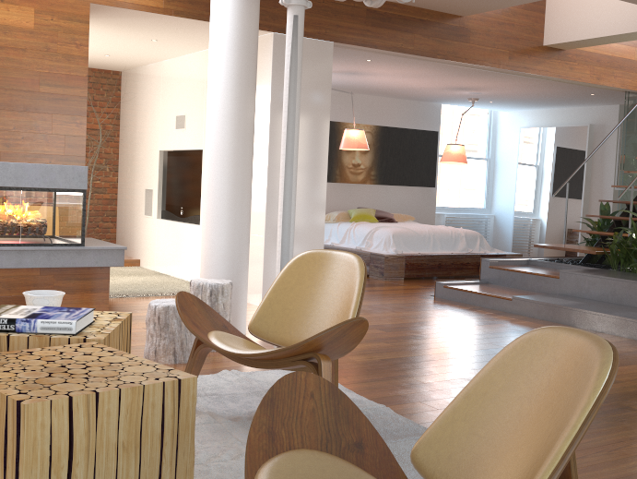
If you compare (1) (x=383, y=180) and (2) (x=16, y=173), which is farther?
(1) (x=383, y=180)

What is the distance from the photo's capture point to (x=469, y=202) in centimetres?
1326

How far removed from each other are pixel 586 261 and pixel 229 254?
452 centimetres

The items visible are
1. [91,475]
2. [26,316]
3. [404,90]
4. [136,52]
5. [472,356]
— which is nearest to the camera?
[91,475]

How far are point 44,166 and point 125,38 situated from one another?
2.03 meters

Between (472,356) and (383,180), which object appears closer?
(472,356)

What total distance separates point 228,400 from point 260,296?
2.99m

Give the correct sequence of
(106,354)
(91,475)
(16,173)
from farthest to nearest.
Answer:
(16,173), (106,354), (91,475)

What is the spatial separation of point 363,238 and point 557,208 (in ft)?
12.3

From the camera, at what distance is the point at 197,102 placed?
7.91m

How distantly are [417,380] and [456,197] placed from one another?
350 inches

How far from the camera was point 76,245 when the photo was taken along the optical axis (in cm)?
593

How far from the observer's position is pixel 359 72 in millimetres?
9396

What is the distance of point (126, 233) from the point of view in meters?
9.52

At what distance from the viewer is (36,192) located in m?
5.76

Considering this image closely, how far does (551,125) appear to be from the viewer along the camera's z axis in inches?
490

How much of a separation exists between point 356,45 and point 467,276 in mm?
3933

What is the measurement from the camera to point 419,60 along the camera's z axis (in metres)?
8.31

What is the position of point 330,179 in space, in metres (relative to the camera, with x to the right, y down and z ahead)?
(0.17, -0.84, 11.44)

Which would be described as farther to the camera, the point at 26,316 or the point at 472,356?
the point at 472,356

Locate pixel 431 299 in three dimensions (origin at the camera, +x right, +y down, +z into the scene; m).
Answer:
(1.08, 0.57, 7.82)

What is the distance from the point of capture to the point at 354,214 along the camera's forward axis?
1063 cm

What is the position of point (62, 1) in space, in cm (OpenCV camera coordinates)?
(-181, -168, 574)
